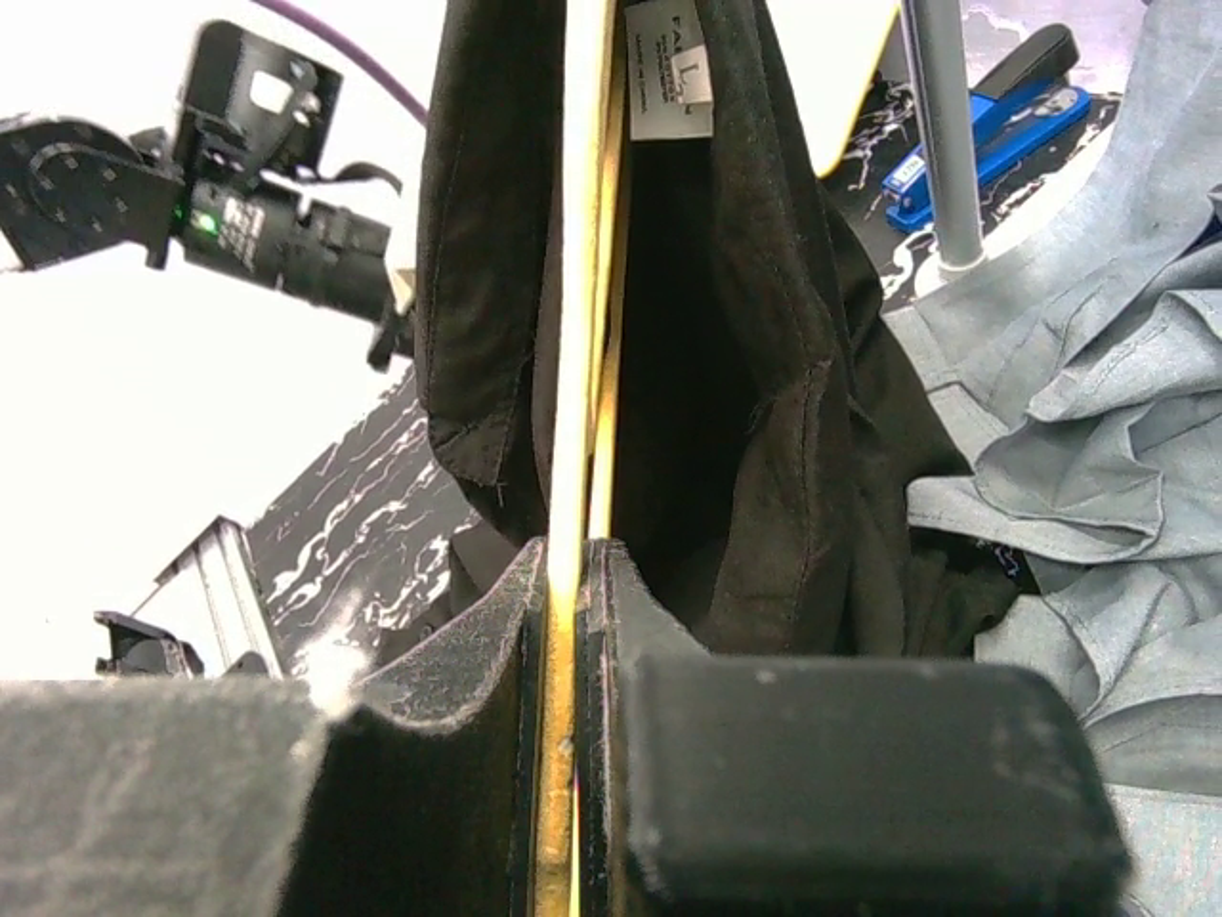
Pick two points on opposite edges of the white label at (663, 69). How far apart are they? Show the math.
Actual size ≈ 1.7 cm
Edges: (629, 71), (708, 67)
Size in pixels = √((708 - 629)² + (71 - 67)²) = 79 px
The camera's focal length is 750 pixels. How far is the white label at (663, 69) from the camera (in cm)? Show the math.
Depth = focal length · actual size / size in pixels = 750 · 1.7 / 79 = 16.1 cm
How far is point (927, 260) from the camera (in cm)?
46.9
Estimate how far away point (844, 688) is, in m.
0.03
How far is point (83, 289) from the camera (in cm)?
62.2
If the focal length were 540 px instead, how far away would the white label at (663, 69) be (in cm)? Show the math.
Depth = focal length · actual size / size in pixels = 540 · 1.7 / 79 = 11.6 cm
